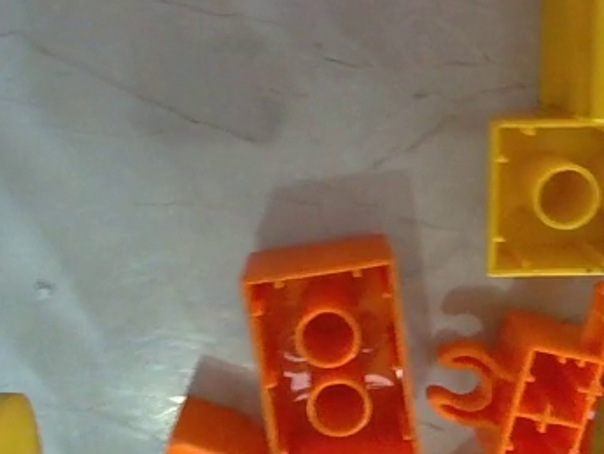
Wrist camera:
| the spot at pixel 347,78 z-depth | 153 mm. |
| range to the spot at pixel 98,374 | 172 mm. |
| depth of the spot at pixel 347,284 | 146 mm. |
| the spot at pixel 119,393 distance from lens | 174 mm. |
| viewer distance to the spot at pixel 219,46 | 152 mm. |
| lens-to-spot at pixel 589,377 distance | 144 mm. |
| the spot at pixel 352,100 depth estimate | 154 mm. |
